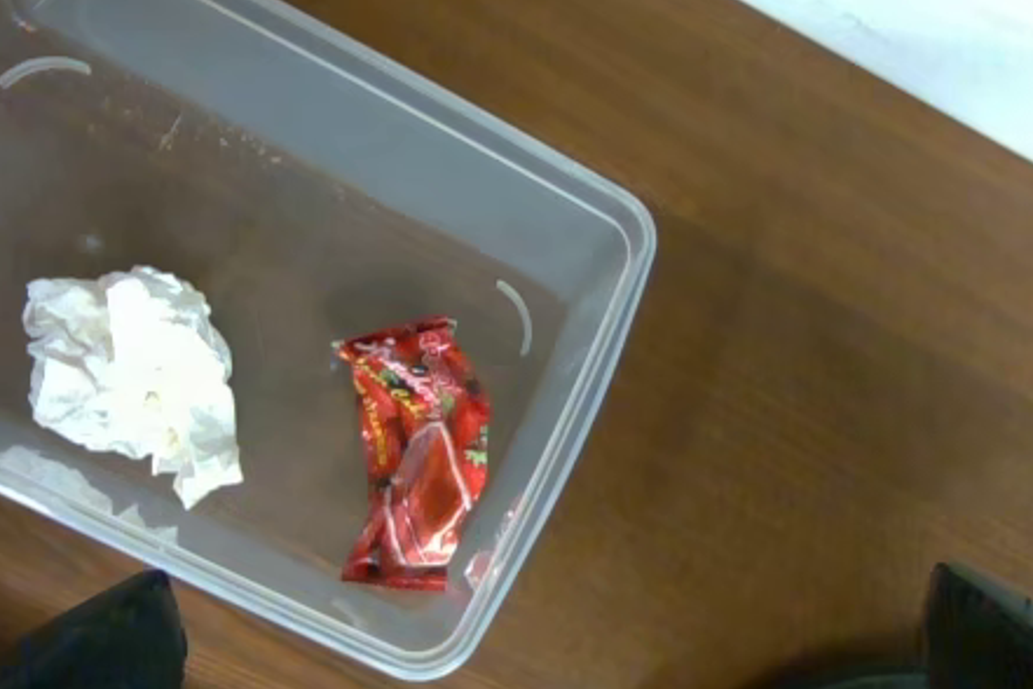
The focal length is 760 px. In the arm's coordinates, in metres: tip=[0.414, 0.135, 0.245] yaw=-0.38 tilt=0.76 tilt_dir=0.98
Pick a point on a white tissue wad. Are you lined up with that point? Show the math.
White tissue wad: pixel (130, 394)
Where the gripper would land if it went straight down: (443, 573)
Offset right in the image: about -0.125 m
Offset up in the image: about 0.066 m
Image right, in the arm's axes = (cos(yaw), sin(yaw)) = (cos(-0.38), sin(-0.38)) = (0.929, -0.371)
Image up, in the arm's axes = (-sin(yaw), cos(yaw)) = (0.371, 0.929)
Move = offset right * image right + offset up * image up = -0.125 * (0.929, -0.371) + 0.066 * (0.371, 0.929) = (-0.092, 0.108) m
Goal = tip + move = (0.414, 0.135) + (-0.092, 0.108) = (0.322, 0.243) m
Distance to move = sqrt((-0.092)^2 + 0.108^2) = 0.142 m
Lined up (within 0.02 m)? 0.142 >= 0.02, so no
